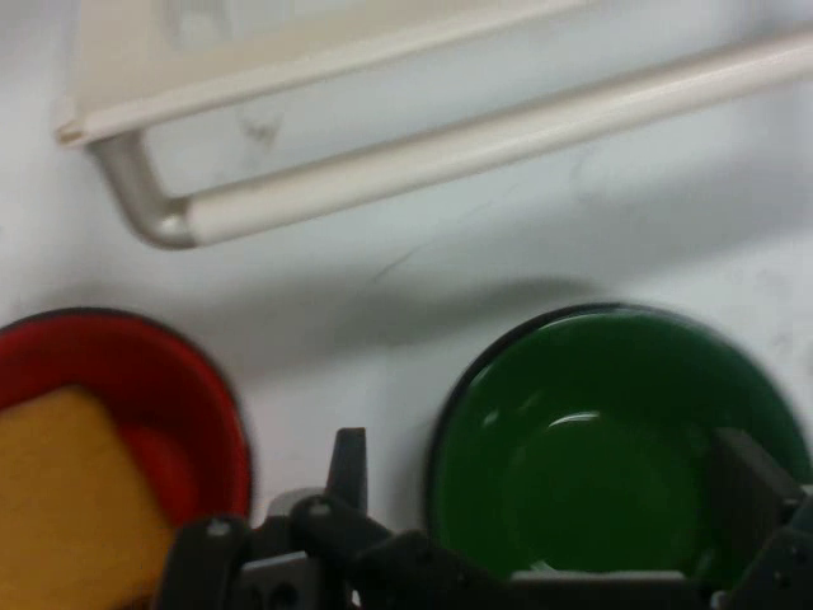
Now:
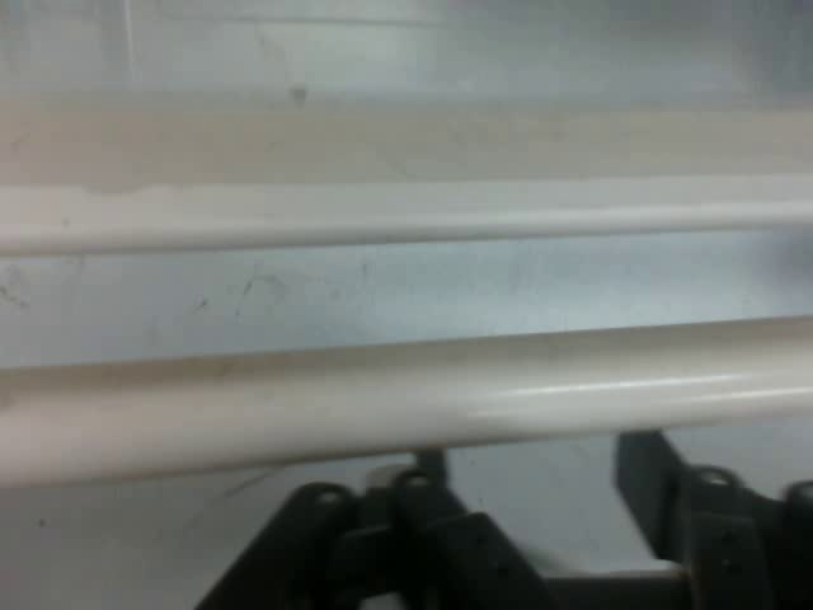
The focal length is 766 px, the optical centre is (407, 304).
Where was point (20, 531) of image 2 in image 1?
[260, 320]
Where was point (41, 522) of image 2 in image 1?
[271, 313]
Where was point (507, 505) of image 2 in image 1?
[562, 255]
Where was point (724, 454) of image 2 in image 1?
[719, 193]
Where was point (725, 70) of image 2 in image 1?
out of view
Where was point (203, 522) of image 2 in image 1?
[366, 298]
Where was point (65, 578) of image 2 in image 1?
[292, 342]
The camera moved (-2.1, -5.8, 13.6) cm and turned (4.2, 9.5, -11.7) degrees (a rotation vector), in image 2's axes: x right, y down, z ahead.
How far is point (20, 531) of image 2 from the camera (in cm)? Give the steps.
Match in image 1: (260, 320)
Lens distortion: small
Corrected for the turn = (260, 320) rotated by (-4.2, -9.5, 11.7) degrees = (117, 333)
Disparity in y = 333 - 531 = -198 px
Pixels from centre = 333 - 304 = 29 px
Depth = (focal length * move down - pixels from centre * move ahead) / disparity = (766 * (-5.8) - 29 * 13.6) / (-198) = (-4442.8 - 394.4) / (-198) = -4837.2 / (-198) = 24.4 cm
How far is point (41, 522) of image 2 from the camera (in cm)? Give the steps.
Match in image 1: (271, 313)
Lens distortion: small
Corrected for the turn = (271, 313) rotated by (-4.2, -9.5, 11.7) degrees = (130, 328)
Disparity in y = 328 - 522 = -194 px
Pixels from centre = 328 - 304 = 24 px
Depth = (focal length * move down - pixels from centre * move ahead) / disparity = (766 * (-5.8) - 24 * 13.6) / (-194) = (-4442.8 - 326.4) / (-194) = -4769.2 / (-194) = 24.6 cm
